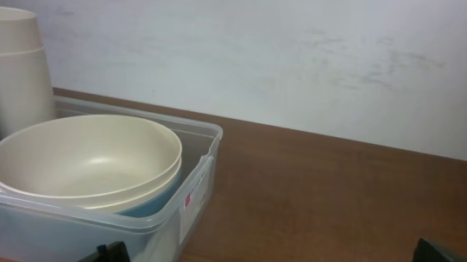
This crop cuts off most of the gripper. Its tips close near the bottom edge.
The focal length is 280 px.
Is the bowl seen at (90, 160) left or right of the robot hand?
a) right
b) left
b
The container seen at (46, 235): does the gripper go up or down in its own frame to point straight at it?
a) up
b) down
b
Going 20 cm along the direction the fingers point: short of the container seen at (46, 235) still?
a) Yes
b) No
b
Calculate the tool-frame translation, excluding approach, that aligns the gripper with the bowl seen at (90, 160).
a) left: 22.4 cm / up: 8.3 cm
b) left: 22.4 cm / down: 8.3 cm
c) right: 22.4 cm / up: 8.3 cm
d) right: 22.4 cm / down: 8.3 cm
b
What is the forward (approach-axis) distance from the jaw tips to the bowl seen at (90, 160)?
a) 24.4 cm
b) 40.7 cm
a
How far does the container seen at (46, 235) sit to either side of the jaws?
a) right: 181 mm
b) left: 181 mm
b
